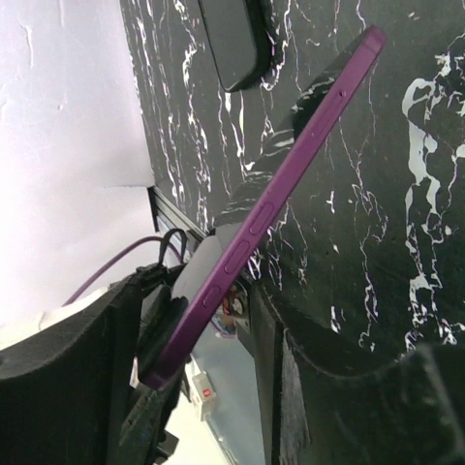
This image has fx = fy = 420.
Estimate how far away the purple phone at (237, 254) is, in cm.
13.6
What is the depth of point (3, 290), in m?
0.748
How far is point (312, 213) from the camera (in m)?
0.313
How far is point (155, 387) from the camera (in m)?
0.128
